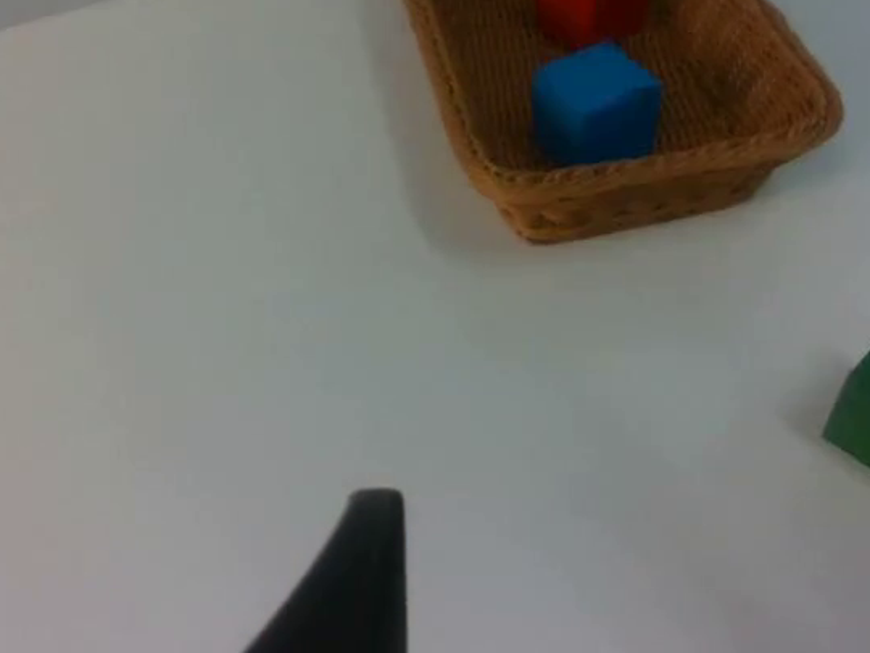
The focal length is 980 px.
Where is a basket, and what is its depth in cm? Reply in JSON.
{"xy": [627, 186], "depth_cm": 47.8}
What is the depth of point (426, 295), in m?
0.514
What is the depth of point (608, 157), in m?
0.537
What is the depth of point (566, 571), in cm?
41.1
